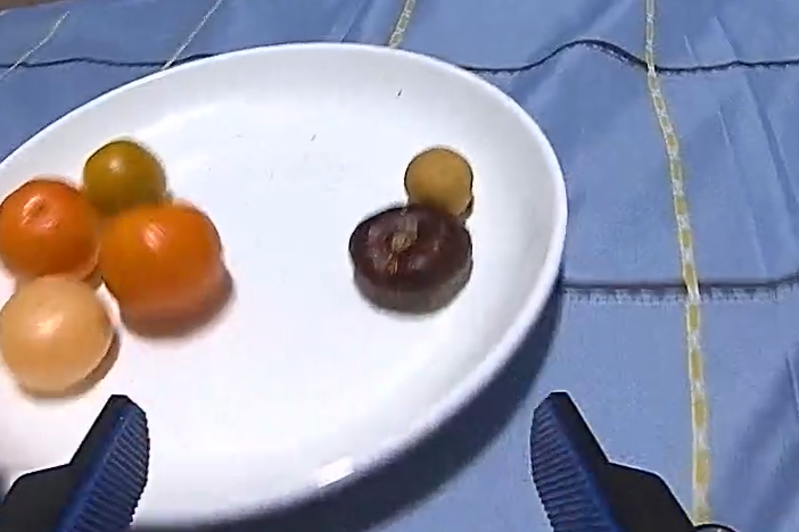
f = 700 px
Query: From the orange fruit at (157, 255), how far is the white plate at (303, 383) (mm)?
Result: My estimate is 66 mm.
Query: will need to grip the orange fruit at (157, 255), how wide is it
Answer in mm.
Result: It's about 44 mm across.
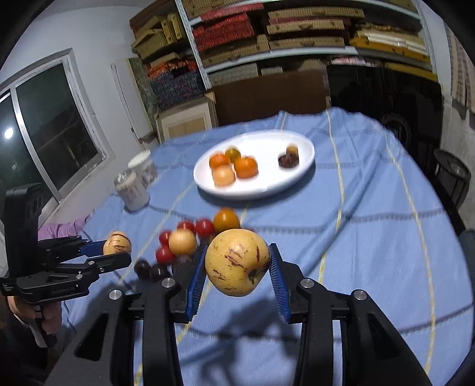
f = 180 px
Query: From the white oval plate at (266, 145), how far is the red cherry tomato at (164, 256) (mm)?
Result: My estimate is 348 mm.
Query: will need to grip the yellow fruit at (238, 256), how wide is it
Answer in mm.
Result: It's about 37 mm across.
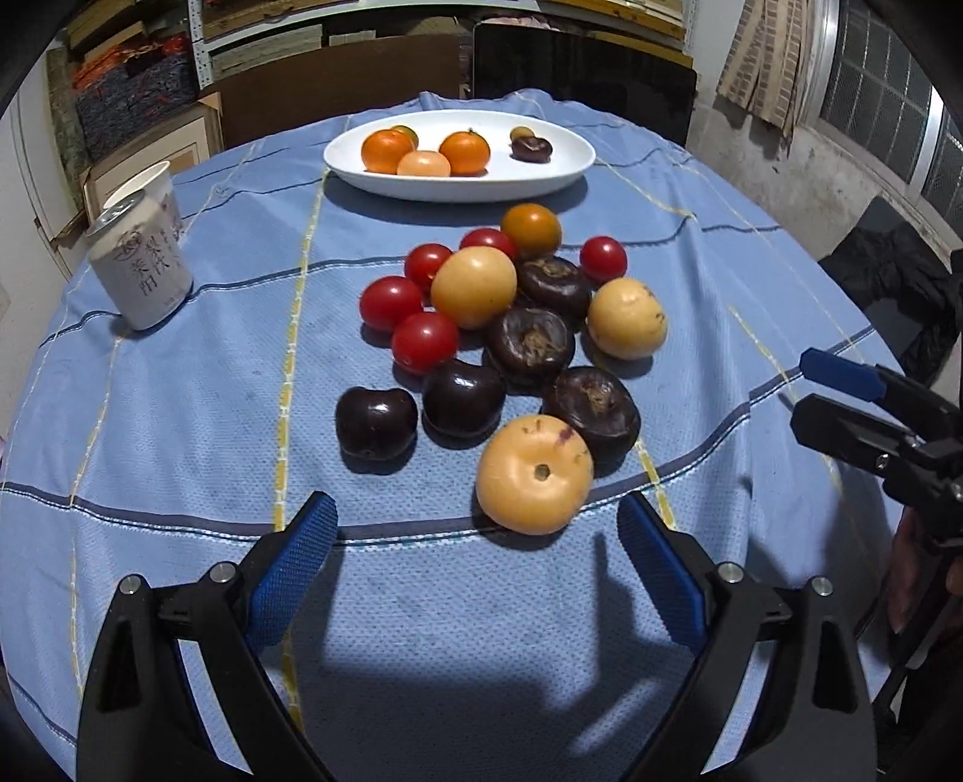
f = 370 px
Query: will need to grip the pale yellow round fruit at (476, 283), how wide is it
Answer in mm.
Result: It's about 36 mm across.
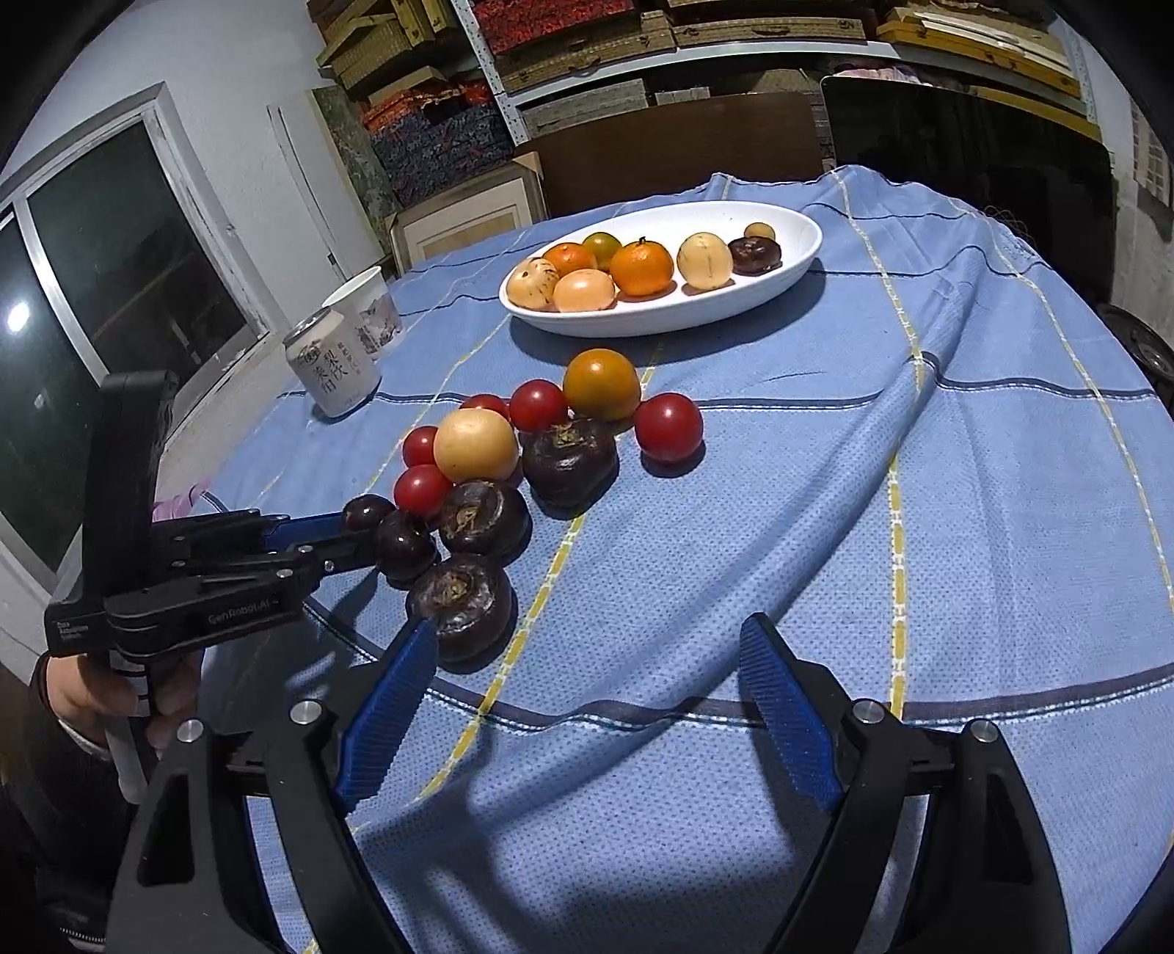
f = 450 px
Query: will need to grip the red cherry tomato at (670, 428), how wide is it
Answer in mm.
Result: It's about 29 mm across.
